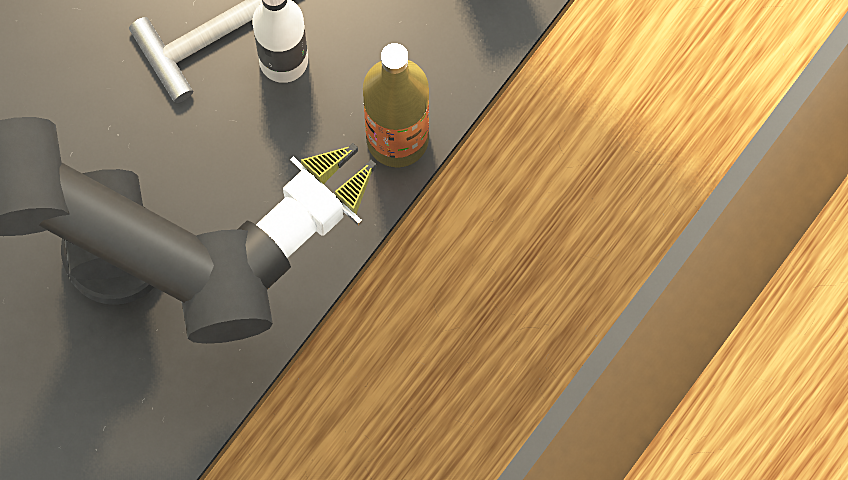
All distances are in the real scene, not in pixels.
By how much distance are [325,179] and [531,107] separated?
107.3 centimetres

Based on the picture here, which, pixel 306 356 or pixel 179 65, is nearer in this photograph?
pixel 179 65

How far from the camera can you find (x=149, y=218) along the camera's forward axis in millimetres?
3207

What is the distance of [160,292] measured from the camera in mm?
3518

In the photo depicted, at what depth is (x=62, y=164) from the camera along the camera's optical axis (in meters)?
3.18

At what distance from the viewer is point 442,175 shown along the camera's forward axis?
4.32 metres

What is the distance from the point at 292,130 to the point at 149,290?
26.2 centimetres

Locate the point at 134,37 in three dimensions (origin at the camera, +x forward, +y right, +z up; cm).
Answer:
(358.8, -35.2, 24.6)

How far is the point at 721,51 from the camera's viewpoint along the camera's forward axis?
14.351 feet

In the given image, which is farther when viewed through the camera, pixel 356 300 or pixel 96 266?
pixel 356 300

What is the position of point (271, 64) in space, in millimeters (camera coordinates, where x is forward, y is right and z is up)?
(3528, -182, 210)

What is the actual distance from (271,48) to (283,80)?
0.379 ft

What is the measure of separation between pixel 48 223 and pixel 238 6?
0.53 metres

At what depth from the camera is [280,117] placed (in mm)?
3576

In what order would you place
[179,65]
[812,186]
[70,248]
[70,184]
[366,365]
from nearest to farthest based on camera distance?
[70,184]
[70,248]
[179,65]
[812,186]
[366,365]

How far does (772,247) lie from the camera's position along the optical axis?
3899mm

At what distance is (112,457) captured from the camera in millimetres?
3465

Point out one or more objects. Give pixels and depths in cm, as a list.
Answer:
- hammer (186, 45): 357.4 cm
